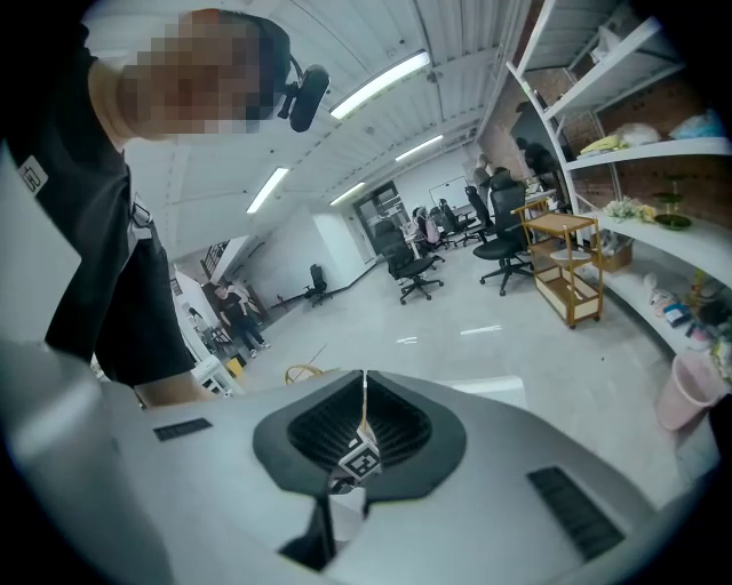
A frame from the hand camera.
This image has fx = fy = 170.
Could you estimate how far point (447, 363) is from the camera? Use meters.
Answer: Its depth is about 1.147 meters.
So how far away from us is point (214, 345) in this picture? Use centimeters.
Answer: That's 371.7 centimeters.
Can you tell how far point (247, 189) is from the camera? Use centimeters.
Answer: 244.5 centimeters from the camera.
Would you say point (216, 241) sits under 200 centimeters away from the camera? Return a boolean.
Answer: False
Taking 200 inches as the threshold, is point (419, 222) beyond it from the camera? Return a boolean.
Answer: False
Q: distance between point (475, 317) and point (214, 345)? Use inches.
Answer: Around 229.1 inches.
